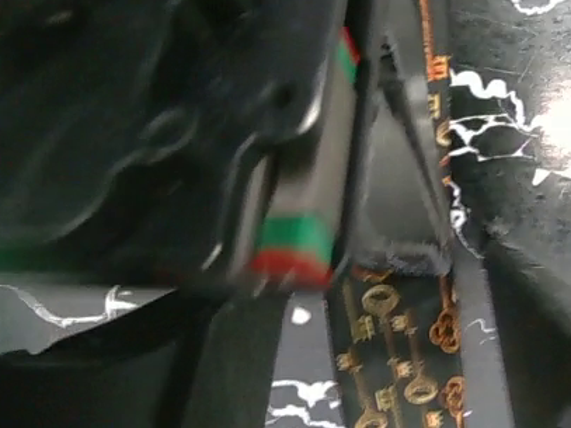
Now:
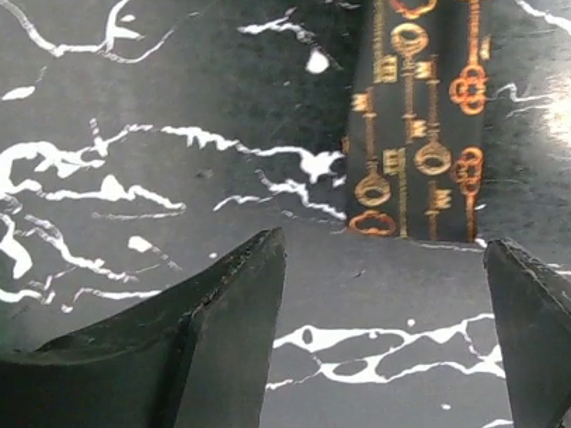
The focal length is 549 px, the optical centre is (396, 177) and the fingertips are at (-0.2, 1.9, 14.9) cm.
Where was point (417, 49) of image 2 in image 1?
[390, 308]
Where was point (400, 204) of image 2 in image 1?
out of view
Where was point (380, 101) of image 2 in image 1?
[363, 354]
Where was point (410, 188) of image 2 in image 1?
[404, 416]
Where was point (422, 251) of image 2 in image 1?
out of view
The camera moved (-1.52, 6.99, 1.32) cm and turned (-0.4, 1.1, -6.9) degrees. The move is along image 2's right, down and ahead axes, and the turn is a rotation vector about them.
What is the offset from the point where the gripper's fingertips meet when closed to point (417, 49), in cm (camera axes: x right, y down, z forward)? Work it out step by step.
Match in image 1: (390, 308)
Lens distortion: small
Corrected for the turn = (390, 308) rotated by (0.4, -1.1, 6.9) degrees = (364, 302)
Parallax in y = 302 − 49 = 253 px
Pixels from centre = 302 − 177 = 125 px
Depth = (focal length × move down − pixels from centre × move ahead) ÷ parallax = (549 × 6.99 − 125 × 1.32) ÷ 253 = (3837.51 − 165) ÷ 253 = 3672.51 ÷ 253 = 14.5 cm
Right of the camera = (x − centre x) × depth ÷ focal length = (417 − 396) × 14.5 ÷ 549 = 0.6 cm
Down from the camera = (y − centre y) × depth ÷ focal length = (49 − 177) × 14.5 ÷ 549 = -3.4 cm
Offset = (right, down, depth) − fingertips = (0.6, -3.4, 14.5) − (-0.2, 1.9, 14.9) = (0.8, -5.3, -0.4) cm
Is that point where the fingertips would close? no
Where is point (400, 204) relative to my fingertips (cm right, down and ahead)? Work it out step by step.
Match in image 1: out of view, so can't triangulate
Estimated depth ≈ 15.5 cm
Right of the camera = (x − centre x) × depth ÷ focal length = (400 − 396) × 15.5 ÷ 549 = 0.1 cm
Down from the camera = (y − centre y) × depth ÷ focal length = (204 − 177) × 15.5 ÷ 549 = 0.8 cm
Offset = (right, down, depth) − fingertips = (0.1, 0.8, 15.5) − (-0.2, 1.9, 14.9) = (0.3, -1.1, 0.6) cm
Is that point where the fingertips would close? maybe
